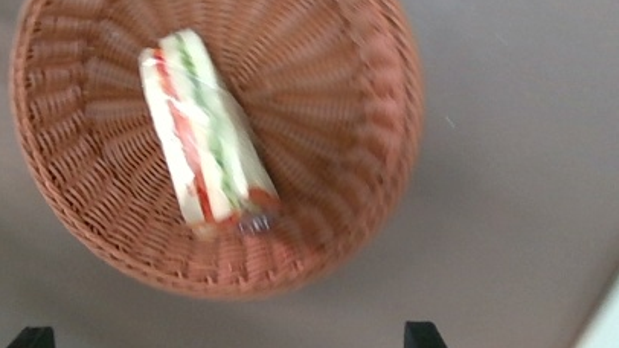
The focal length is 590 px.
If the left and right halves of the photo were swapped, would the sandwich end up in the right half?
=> yes
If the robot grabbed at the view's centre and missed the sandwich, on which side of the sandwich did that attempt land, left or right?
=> right
